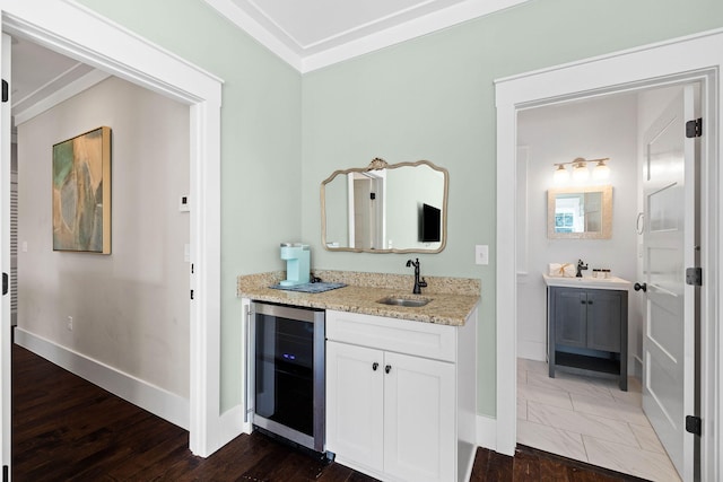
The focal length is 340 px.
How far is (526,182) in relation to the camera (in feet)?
11.7

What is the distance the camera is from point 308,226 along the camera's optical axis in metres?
2.72

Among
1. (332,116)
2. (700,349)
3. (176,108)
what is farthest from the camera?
(332,116)

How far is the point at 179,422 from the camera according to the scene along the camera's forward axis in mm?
2191

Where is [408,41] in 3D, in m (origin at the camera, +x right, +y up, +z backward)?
(0.32, 1.36, -2.29)

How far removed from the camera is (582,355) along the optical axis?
3.26m

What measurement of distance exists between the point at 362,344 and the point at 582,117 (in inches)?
128

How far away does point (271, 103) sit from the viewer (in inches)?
95.9

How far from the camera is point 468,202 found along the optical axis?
210 centimetres

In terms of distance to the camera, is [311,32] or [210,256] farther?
[311,32]

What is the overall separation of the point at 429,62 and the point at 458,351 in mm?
1821

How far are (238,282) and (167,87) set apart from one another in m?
1.16

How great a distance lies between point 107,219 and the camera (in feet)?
8.57

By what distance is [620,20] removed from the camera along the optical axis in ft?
5.66

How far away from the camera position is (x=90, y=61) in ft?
4.84

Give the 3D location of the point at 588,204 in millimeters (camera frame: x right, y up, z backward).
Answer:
(2242, 358, -3320)

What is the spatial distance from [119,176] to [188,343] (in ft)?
4.71

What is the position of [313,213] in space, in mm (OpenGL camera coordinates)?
(-388, 219, -2709)

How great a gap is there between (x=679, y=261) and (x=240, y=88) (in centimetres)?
272

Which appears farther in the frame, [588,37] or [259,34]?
[259,34]

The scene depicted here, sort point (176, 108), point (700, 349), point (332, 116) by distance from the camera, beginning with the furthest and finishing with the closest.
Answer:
point (332, 116) → point (176, 108) → point (700, 349)

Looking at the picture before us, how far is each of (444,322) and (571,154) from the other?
9.48 feet
